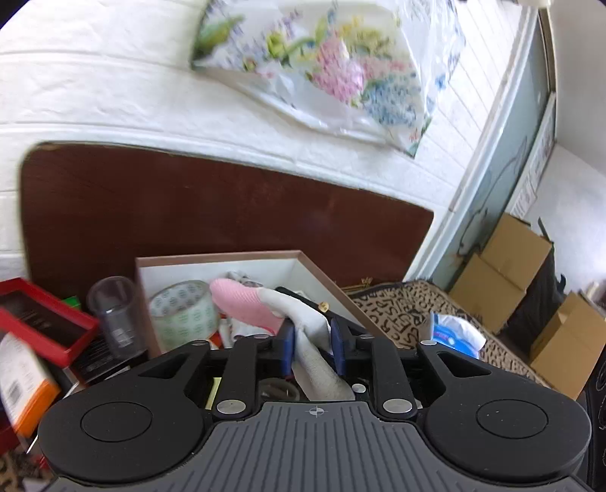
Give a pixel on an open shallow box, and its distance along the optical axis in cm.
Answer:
(303, 265), 46.1 cm

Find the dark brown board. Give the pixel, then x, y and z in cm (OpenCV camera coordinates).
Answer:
[189, 211], at (-15.3, -5.5, 32.0)

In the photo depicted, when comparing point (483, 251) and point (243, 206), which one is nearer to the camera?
point (243, 206)

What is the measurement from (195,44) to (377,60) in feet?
0.762

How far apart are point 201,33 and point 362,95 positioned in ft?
0.786

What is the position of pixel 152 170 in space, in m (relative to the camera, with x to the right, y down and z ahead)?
(-0.177, -0.095, 0.264)

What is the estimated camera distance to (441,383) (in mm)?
67

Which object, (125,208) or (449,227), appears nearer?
(125,208)

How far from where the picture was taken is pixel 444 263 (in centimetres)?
115.8

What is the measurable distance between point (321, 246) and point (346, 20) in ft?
1.221

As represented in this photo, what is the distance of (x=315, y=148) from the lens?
1.374 feet

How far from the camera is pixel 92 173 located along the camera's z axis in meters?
0.219

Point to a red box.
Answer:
(45,322)

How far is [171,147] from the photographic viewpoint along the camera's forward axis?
11.04 inches

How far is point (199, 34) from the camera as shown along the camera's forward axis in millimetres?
195

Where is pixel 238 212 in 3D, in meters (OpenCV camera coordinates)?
(-0.101, -0.060, 0.367)

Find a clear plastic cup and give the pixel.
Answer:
[115, 316]

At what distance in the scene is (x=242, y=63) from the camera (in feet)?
0.738

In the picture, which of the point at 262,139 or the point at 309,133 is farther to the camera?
the point at 309,133

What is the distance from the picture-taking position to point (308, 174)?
1.440ft

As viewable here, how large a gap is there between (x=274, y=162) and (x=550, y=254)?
2046 mm
